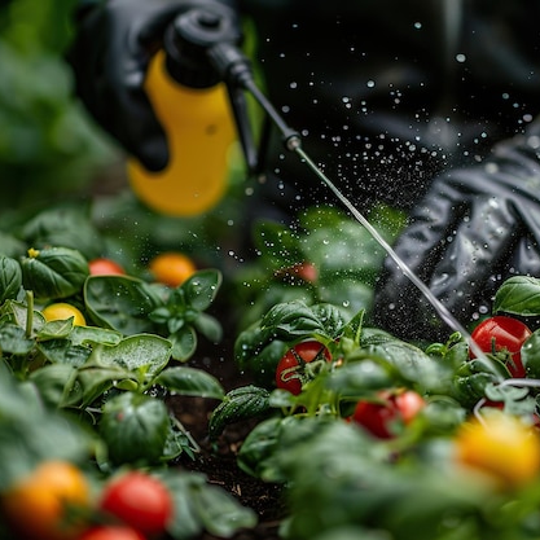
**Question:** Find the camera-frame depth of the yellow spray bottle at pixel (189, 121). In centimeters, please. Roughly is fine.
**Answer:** around 116 centimeters

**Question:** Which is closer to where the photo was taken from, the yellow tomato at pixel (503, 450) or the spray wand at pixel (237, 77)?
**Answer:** the yellow tomato

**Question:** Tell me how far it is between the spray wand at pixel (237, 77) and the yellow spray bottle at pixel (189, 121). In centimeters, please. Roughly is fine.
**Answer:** around 16 centimeters

